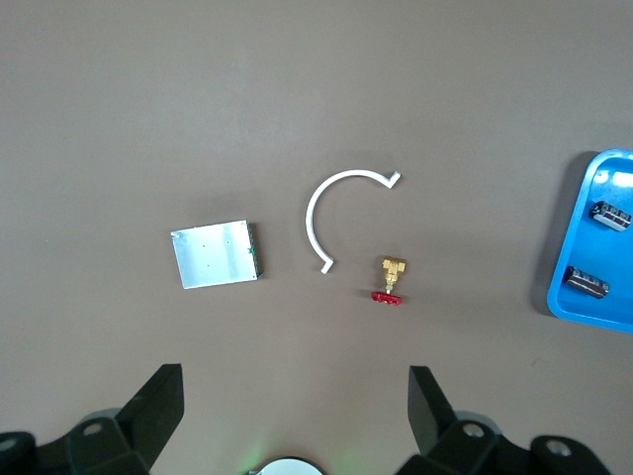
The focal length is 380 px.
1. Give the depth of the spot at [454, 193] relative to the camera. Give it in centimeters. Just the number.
60.6
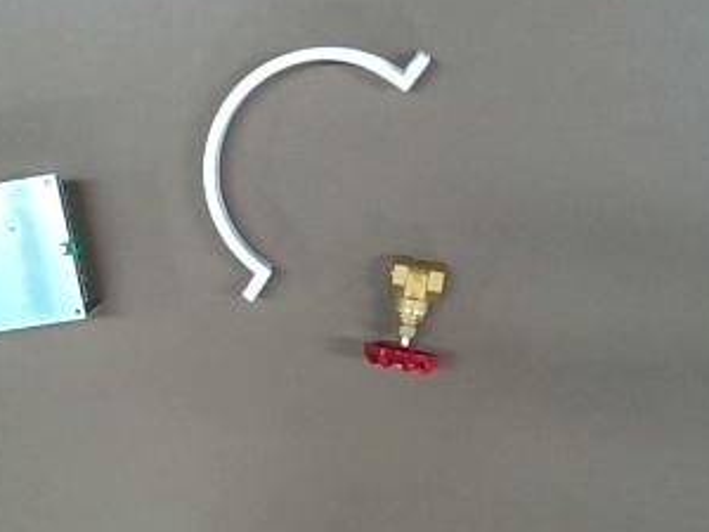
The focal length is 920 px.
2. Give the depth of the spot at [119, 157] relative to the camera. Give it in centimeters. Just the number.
61.5
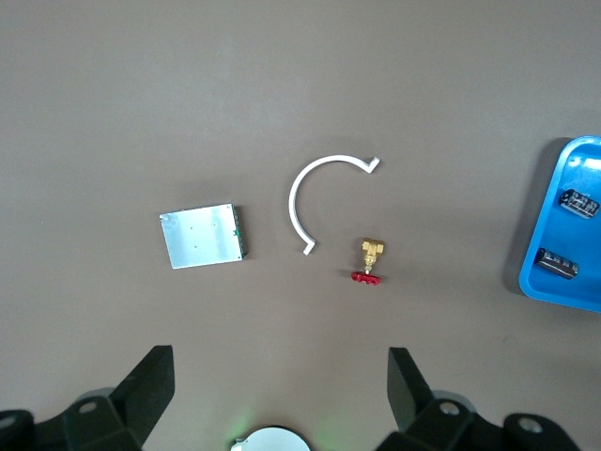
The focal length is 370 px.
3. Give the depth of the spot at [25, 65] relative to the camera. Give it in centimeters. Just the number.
62.8
